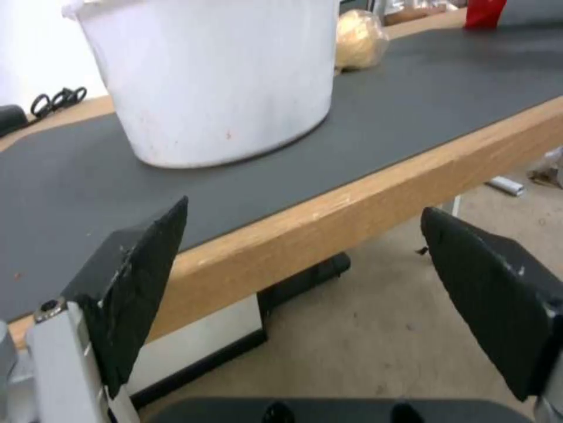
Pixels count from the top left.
- farther object (the surface at (168, 234) | the white round bowl located at (212, 76)): the white round bowl located at (212, 76)
- farther object (the surface at (109, 272) | the surface at (75, 126)): the surface at (75, 126)
- farther object (the surface at (374, 255) | the surface at (272, 389)): the surface at (374, 255)
- farther object (the surface at (238, 126) | the surface at (82, 335)): the surface at (238, 126)
- dist the white round bowl located at (212, 76) to the surface at (109, 272): 4.9 inches
